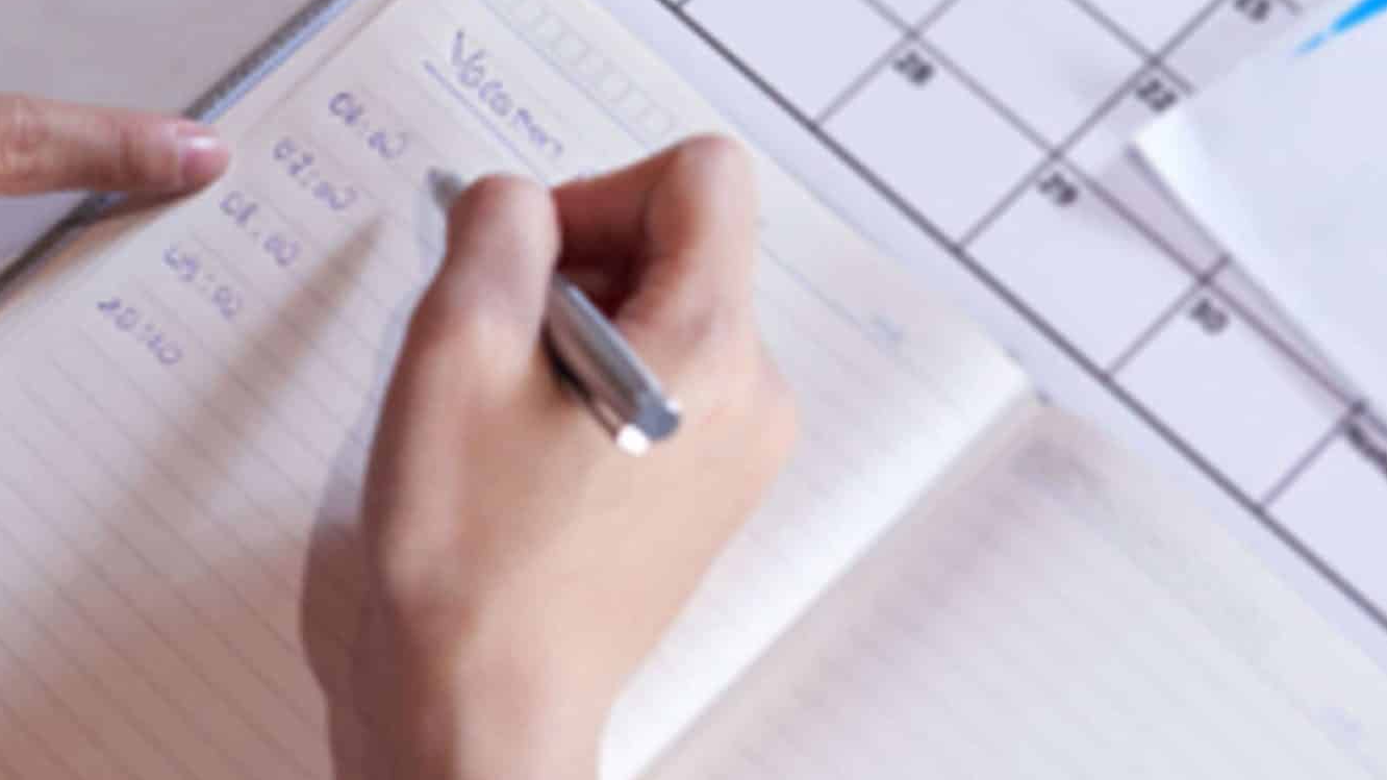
Q: dist the silver pen seen at [590, 355] to the lined notebook page seen at [202, 589] (meters)?
A: 0.094
